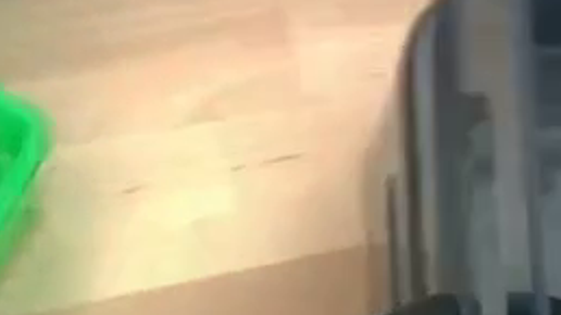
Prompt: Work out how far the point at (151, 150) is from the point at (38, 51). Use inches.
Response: 1.6 inches

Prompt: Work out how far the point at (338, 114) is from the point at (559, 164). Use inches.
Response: 2.6 inches

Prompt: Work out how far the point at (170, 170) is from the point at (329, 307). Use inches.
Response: 2.3 inches

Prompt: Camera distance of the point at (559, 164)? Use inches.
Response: 7.6 inches

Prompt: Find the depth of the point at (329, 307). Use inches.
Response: 7.9 inches

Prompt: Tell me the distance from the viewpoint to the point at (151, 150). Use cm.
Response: 20.8 centimetres

